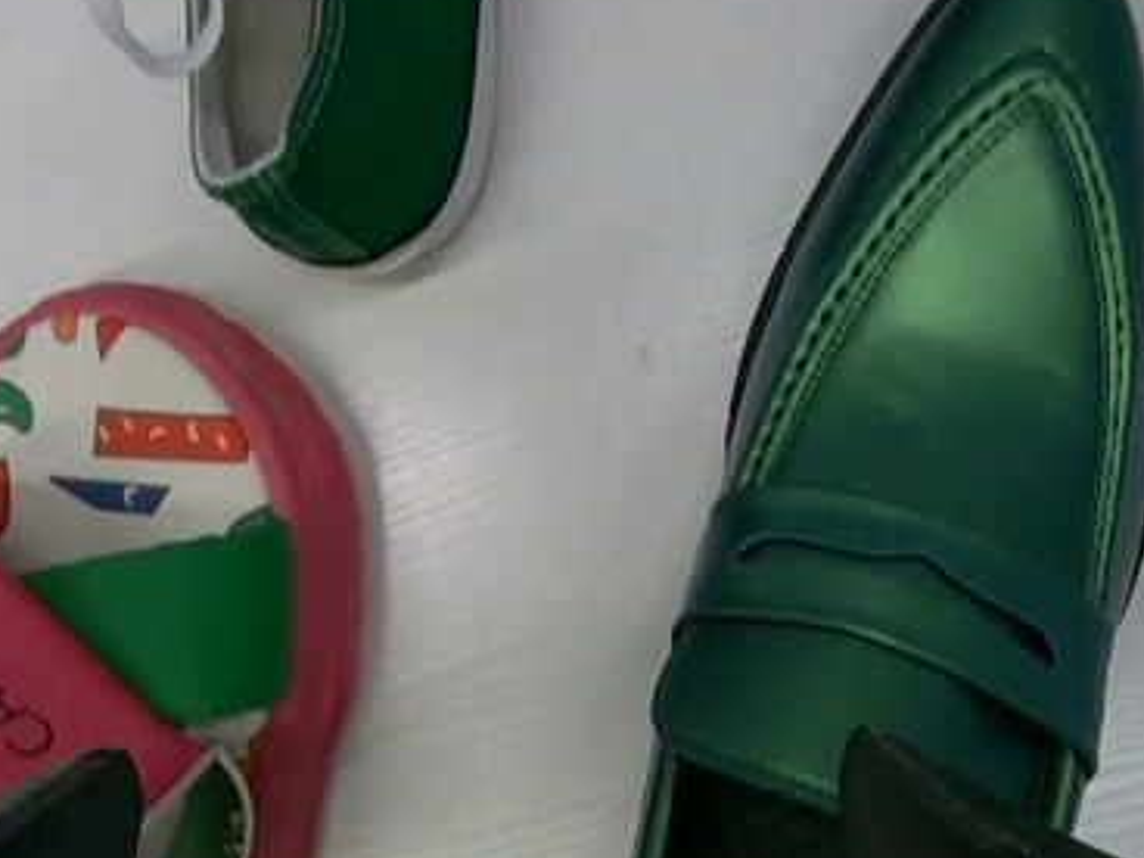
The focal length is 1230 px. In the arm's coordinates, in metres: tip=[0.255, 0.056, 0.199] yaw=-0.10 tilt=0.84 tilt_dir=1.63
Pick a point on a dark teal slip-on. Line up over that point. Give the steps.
Dark teal slip-on: at (918, 554)
Where the gripper would land: (636, 649)
Offset right in the picture ≈ 0.062 m
Offset up in the picture ≈ 0.024 m
Picture right, in the arm's axes = (cos(yaw), sin(yaw)) = (cos(-0.10), sin(-0.10)) = (0.995, -0.100)
Picture up, in the arm's axes = (-sin(yaw), cos(yaw)) = (0.100, 0.995)
Move = offset right × picture right + offset up × picture up = 0.062 × (0.995, -0.100) + 0.024 × (0.100, 0.995) = (0.064, 0.018) m
New position = tip + move = (0.255, 0.056) + (0.064, 0.018) = (0.319, 0.074) m
Length of the move = √(0.064² + 0.018²) = 0.066 m
Lined up already (within 0.02 m)? 0.066 ≥ 0.02, so no
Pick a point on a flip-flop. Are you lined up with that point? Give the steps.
Flip-flop: at (132, 582)
Where the gripper would land: (636, 649)
Offset right in the picture ≈ -0.110 m
Offset up in the picture ≈ 0.020 m
Picture right, in the arm's axes = (cos(yaw), sin(yaw)) = (cos(-0.10), sin(-0.10)) = (0.995, -0.100)
Picture up, in the arm's axes = (-sin(yaw), cos(yaw)) = (0.100, 0.995)
Move = offset right × picture right + offset up × picture up = -0.110 × (0.995, -0.100) + 0.020 × (0.100, 0.995) = (-0.107, 0.031) m
New position = tip + move = (0.255, 0.056) + (-0.107, 0.031) = (0.148, 0.087) m
Length of the move = √((-0.107)² + 0.031²) = 0.111 m
Lined up (within 0.02 m)? 0.111 ≥ 0.02, so no
